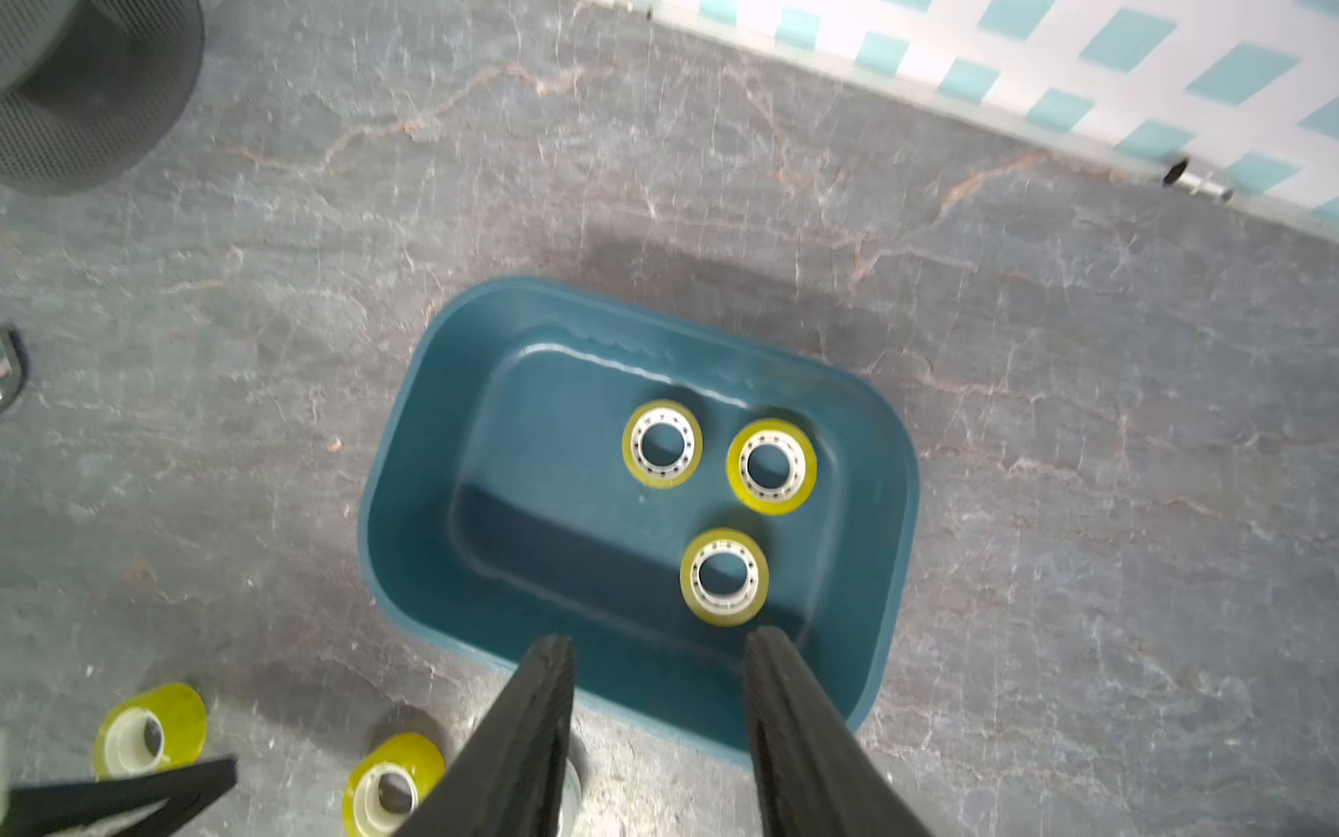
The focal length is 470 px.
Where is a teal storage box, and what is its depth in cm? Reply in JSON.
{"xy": [518, 542], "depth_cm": 27.1}
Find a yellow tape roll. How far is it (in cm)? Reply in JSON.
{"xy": [169, 707], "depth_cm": 26.2}
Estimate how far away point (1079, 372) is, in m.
0.270
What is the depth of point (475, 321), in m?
0.275
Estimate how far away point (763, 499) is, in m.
0.254
